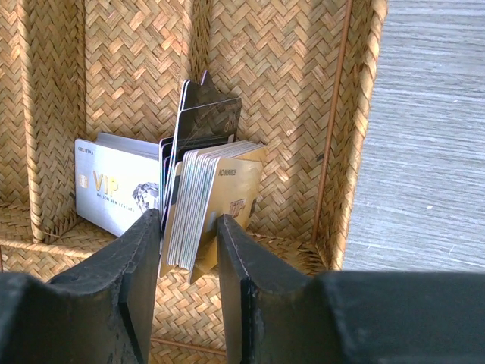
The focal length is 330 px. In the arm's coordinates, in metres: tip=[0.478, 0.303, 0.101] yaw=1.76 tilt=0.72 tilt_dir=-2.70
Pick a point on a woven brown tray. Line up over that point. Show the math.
Woven brown tray: pixel (296, 76)
Going straight down, the gripper lands at: (188, 220)
Error right in the picture ≈ 0.049 m
Error up in the picture ≈ 0.071 m
Picture right, in the arm's axes = (cos(yaw), sin(yaw)) = (cos(1.76), sin(1.76)) = (-0.188, 0.982)
Picture up, in the arm's axes = (-sin(yaw), cos(yaw)) = (-0.982, -0.188)
Move = error right × picture right + error up × picture up = 0.049 × (-0.188, 0.982) + 0.071 × (-0.982, -0.188) = (-0.079, 0.035) m
New position = tip + move = (0.478, 0.303) + (-0.079, 0.035) = (0.399, 0.338) m
Length of the move = √((-0.079)² + 0.035²) = 0.086 m
Lined up already (within 0.02 m)? 0.086 ≥ 0.02, so no
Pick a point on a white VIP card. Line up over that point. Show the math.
White VIP card: pixel (115, 190)
Going straight down, the gripper lands at: (188, 220)
Error right in the picture ≈ -0.054 m
Error up in the picture ≈ 0.003 m
Picture right, in the arm's axes = (cos(yaw), sin(yaw)) = (cos(1.76), sin(1.76)) = (-0.188, 0.982)
Picture up, in the arm's axes = (-sin(yaw), cos(yaw)) = (-0.982, -0.188)
Move = error right × picture right + error up × picture up = -0.054 × (-0.188, 0.982) + 0.003 × (-0.982, -0.188) = (0.007, -0.054) m
New position = tip + move = (0.478, 0.303) + (0.007, -0.054) = (0.485, 0.249) m
Length of the move = √(0.007² + (-0.054)²) = 0.054 m
Lined up already (within 0.02 m)? 0.054 ≥ 0.02, so no
